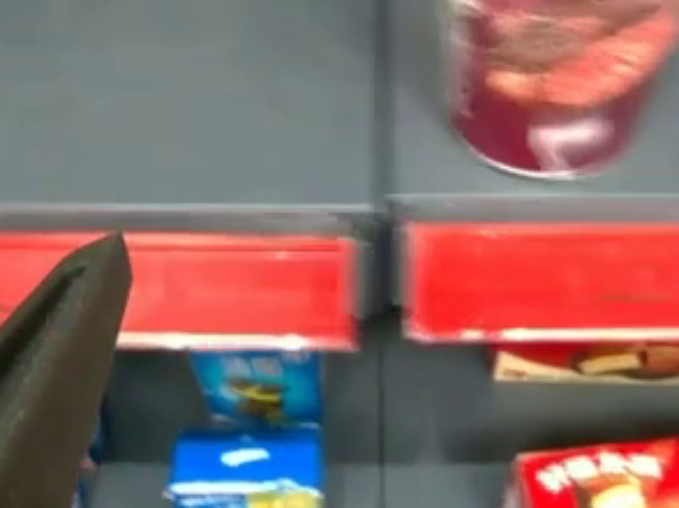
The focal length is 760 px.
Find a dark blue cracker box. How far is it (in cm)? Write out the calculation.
Location: (259, 382)
Endpoints: (202, 387), (322, 387)
Size in the image = 322 − 202 = 120 px
Real size ≈ 9.6 cm
Distance from the camera = focal length × real size ÷ size in the image = 760 × 9.6 ÷ 120 = 60.8 cm
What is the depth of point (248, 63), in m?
0.293
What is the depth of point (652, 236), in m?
0.239
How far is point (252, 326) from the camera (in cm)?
25.4
